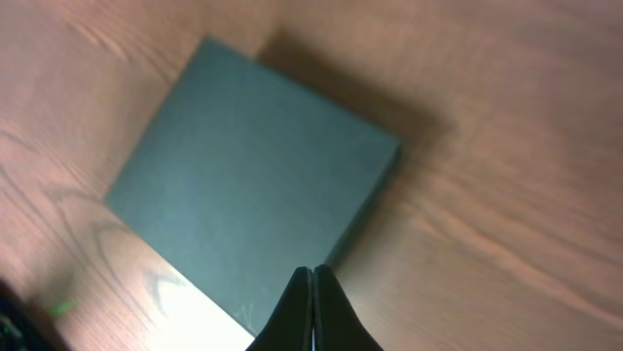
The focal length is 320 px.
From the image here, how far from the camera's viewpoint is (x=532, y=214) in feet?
0.885

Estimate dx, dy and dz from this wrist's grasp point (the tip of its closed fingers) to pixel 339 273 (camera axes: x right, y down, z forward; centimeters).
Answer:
(3.1, 6.5, 22.2)

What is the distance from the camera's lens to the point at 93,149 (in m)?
0.426

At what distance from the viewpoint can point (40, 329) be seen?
43.7cm

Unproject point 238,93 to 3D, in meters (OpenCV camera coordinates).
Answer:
(-0.059, -0.068, 0.266)

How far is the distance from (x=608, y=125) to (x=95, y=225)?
56.5 centimetres

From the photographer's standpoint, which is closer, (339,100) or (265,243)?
(265,243)

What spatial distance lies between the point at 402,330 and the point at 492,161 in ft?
0.578

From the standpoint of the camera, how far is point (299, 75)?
342mm

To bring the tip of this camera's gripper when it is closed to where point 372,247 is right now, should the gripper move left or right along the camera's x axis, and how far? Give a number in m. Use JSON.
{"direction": "right", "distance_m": 0.062}

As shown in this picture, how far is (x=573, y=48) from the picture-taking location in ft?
0.879

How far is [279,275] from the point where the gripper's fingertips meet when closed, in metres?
0.155

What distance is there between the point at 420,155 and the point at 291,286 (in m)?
0.251

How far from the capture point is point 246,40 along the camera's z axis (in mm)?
364

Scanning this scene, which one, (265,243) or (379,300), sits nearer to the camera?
(265,243)

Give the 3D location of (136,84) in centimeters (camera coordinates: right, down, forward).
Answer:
(-22.5, -11.8, 41.1)

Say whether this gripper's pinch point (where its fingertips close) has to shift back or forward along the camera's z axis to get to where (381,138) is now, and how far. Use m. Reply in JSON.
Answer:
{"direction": "forward", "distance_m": 0.131}

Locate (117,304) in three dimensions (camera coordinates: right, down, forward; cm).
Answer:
(-24.4, 16.6, 39.9)

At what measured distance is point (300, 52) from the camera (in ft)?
1.128

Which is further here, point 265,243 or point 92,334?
point 92,334

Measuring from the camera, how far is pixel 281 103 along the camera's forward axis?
0.252 m

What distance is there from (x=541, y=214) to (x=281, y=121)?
0.234m

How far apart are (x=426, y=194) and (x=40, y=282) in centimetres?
52.9

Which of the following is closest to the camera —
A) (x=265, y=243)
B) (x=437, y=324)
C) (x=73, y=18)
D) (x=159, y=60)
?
(x=265, y=243)

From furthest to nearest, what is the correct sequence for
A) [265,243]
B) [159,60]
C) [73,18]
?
[73,18] > [159,60] > [265,243]

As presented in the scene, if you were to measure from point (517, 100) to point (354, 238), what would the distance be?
0.635ft

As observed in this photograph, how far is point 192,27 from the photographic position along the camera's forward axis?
38.9 centimetres
